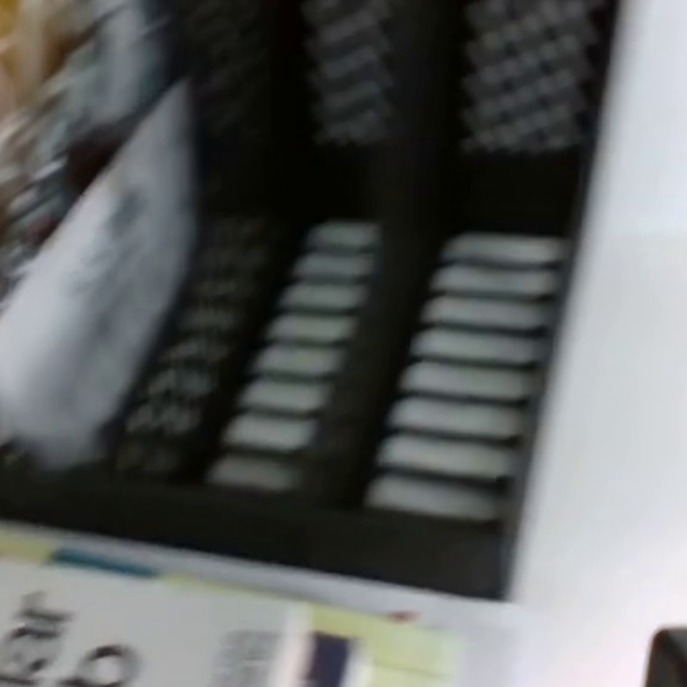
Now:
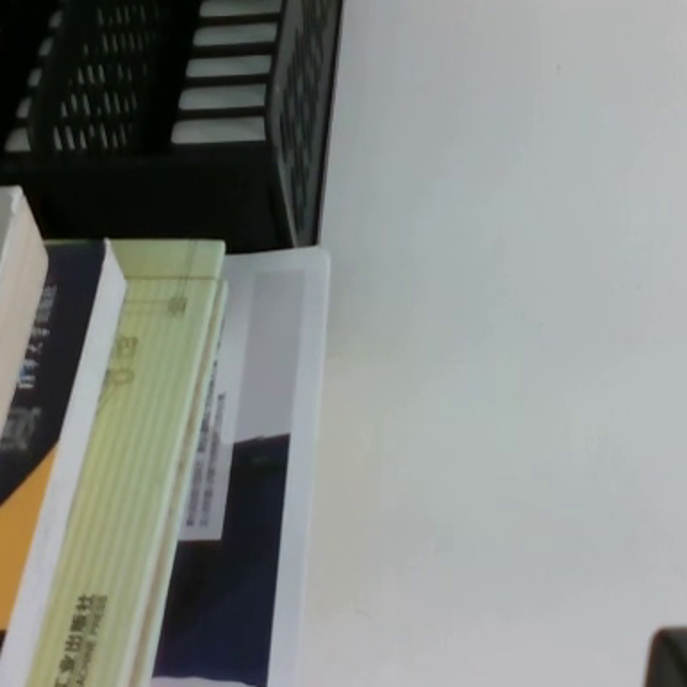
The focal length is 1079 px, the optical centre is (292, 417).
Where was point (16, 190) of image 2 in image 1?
[296, 608]
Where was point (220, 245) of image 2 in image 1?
[459, 643]
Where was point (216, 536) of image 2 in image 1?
out of view
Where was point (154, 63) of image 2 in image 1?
[391, 347]
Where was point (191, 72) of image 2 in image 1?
[422, 352]
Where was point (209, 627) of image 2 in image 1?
out of view
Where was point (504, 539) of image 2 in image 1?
out of view
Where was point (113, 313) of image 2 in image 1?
out of view
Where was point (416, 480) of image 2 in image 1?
out of view
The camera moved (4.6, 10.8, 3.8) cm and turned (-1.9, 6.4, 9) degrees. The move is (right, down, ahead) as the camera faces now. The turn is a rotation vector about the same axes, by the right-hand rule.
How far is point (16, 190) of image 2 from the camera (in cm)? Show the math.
Match in image 1: (296, 608)
Lens distortion: small
Corrected for the turn = (296, 608) rotated by (1.9, -6.4, -9) degrees = (203, 579)
Shift in y = 579 - 190 = 389 px
Pixels from centre = 579 - 417 = 162 px
Depth = (focal length · move down - pixels from centre · move ahead) / shift = (1079 · 10.8 - 162 · 3.8) / 389 = (11653.2 - 615.6) / 389 = 11037.6 / 389 = 28.4 cm
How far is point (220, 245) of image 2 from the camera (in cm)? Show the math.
Match in image 1: (459, 643)
Lens distortion: small
Corrected for the turn = (459, 643) rotated by (1.9, -6.4, -9) degrees = (367, 584)
Shift in y = 584 - 245 = 339 px
Pixels from centre = 584 - 417 = 167 px
Depth = (focal length · move down - pixels from centre · move ahead) / shift = (1079 · 10.8 - 167 · 3.8) / 339 = (11653.2 - 634.6) / 339 = 11018.6 / 339 = 32.5 cm
